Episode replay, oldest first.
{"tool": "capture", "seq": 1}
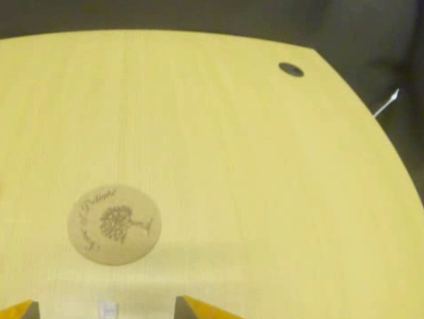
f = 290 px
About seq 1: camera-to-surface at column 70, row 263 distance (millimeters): 203
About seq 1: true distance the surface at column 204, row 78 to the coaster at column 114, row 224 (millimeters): 291
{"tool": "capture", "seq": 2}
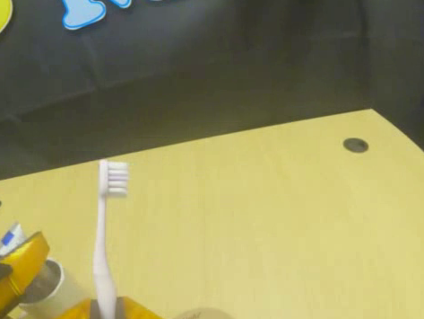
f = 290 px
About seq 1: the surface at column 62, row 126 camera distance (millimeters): 309
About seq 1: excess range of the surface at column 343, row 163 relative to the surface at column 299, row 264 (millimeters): 109
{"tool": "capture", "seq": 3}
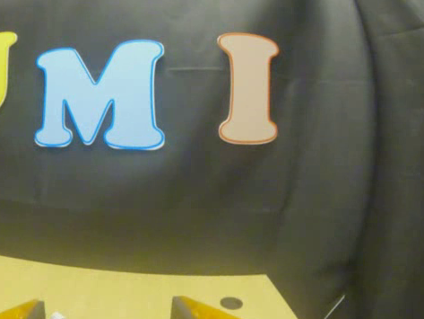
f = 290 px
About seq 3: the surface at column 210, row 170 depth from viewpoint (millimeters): 705
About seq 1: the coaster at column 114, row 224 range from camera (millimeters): 235
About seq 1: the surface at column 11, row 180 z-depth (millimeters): 241
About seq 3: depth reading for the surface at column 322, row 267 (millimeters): 710
